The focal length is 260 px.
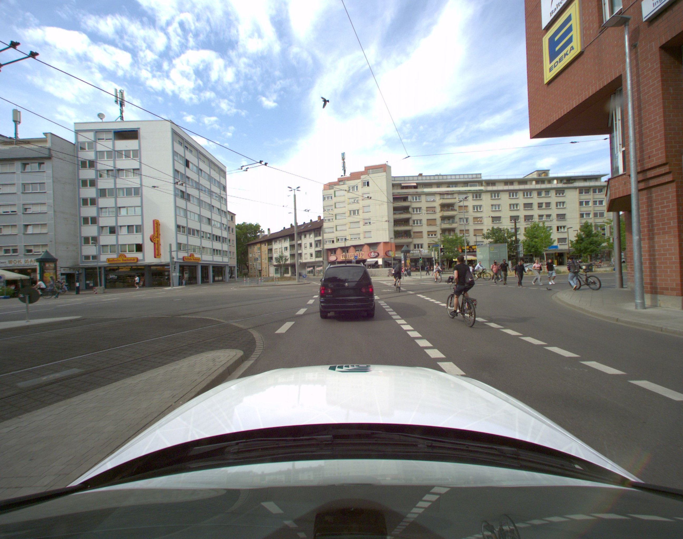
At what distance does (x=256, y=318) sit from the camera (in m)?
8.67

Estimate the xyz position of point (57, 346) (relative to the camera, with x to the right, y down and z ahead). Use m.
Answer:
(-6.64, 1.78, 5.88)

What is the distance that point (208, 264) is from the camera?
48.4 m

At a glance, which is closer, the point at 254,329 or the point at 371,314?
the point at 254,329

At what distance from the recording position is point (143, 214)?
38272 millimetres

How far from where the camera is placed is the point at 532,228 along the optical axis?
40.7m

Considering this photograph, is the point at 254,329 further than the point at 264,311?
No

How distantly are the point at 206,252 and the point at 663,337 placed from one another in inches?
2095

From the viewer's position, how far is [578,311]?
8.23 meters

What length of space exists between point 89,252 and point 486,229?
73651 mm

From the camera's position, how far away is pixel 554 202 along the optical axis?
58643 millimetres

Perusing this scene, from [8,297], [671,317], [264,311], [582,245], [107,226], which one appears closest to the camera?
[671,317]

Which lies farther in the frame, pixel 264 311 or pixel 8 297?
pixel 8 297

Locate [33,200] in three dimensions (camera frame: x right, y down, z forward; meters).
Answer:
(-43.04, -9.11, 35.17)

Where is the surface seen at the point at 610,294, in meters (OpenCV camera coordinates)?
(10.70, 1.06, 10.34)

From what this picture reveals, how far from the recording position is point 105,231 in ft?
129

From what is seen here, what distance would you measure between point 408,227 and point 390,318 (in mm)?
52395

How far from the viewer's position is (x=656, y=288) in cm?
775

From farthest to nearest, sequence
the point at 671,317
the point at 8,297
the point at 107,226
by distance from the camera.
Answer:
the point at 107,226
the point at 8,297
the point at 671,317

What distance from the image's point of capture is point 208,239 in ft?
158

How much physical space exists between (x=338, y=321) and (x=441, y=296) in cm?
733

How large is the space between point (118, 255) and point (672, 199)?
174 ft

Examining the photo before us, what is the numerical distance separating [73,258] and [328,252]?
152 ft
